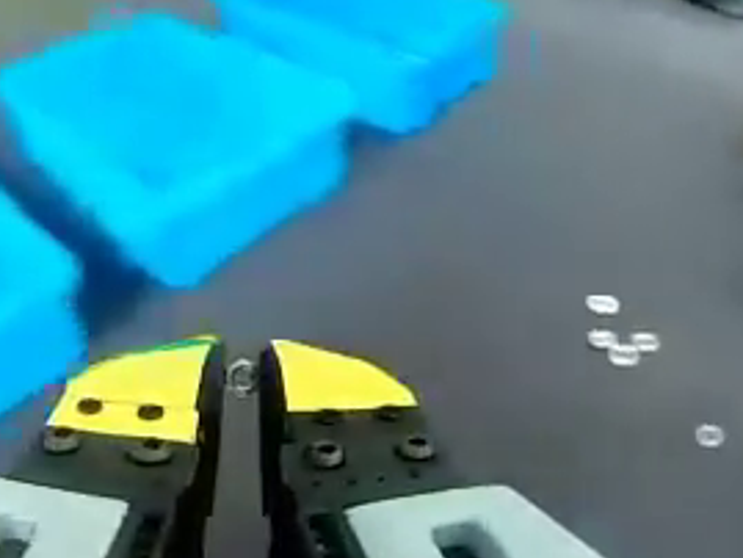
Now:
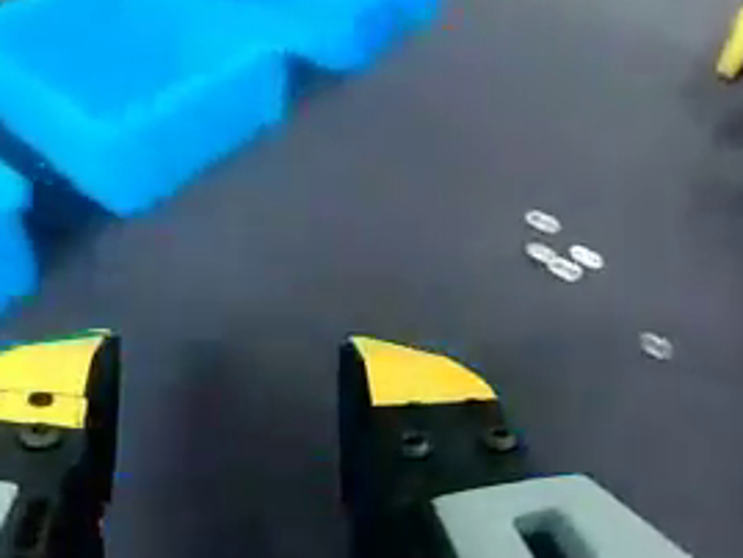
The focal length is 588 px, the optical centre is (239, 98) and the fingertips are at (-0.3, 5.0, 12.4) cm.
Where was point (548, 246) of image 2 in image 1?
[609, 331]
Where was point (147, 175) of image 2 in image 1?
[202, 244]
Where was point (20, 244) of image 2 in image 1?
[67, 320]
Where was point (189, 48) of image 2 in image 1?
[241, 114]
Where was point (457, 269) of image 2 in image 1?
[515, 355]
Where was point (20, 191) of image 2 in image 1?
[68, 269]
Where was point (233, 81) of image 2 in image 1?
[289, 152]
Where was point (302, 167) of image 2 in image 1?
[359, 240]
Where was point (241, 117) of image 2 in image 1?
[297, 184]
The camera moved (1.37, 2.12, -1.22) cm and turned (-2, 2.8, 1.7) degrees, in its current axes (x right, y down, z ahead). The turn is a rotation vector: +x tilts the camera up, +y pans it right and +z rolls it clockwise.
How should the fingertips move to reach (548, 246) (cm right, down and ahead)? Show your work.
Match in image 1: (609, 331)
Lens distortion: too large to triangulate
Depth ≈ 21.7 cm
Right of the camera ≈ 13.0 cm
Down from the camera ≈ 6.2 cm
From the fingertips = (right, down, depth) - fingertips = (13.0, 6.2, 21.7) - (-0.3, 5.0, 12.4) = (13.3, 1.2, 9.3) cm
Between the fingers? no
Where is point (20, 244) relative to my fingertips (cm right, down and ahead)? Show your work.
Match in image 1: (67, 320)
Lens distortion: too large to triangulate
Depth ≈ 20.1 cm
Right of the camera ≈ -8.1 cm
Down from the camera ≈ 5.4 cm
From the fingertips = (right, down, depth) - fingertips = (-8.1, 5.4, 20.1) - (-0.3, 5.0, 12.4) = (-7.8, 0.4, 7.7) cm
Between the fingers? no
